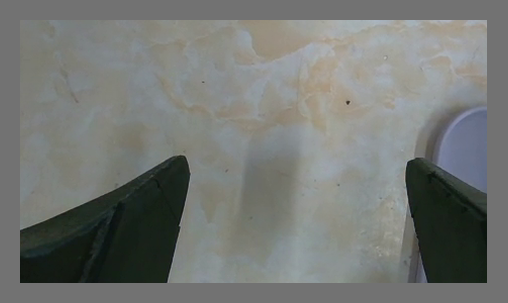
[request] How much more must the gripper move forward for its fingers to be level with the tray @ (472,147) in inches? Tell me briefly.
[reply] 2.3 inches along the approach axis.
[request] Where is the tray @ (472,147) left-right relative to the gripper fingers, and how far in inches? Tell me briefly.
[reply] From here, 4.1 inches right.
